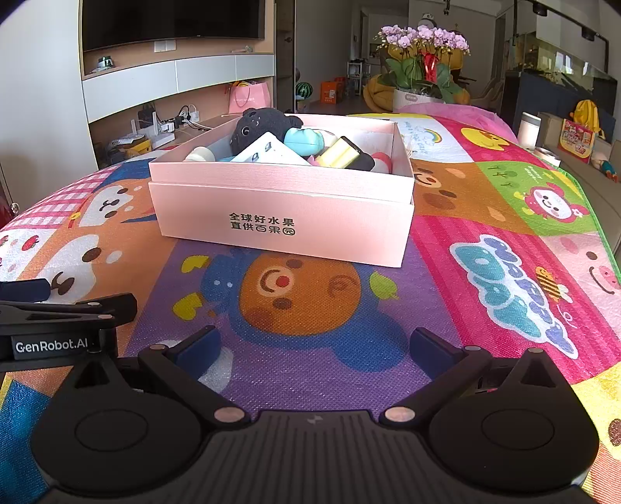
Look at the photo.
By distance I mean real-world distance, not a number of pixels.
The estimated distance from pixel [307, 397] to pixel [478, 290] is 13.9 cm.
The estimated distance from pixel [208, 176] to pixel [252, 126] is 11.5 cm.
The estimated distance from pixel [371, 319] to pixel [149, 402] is 13.3 cm.
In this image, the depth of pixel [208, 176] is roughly 18.4 cm.
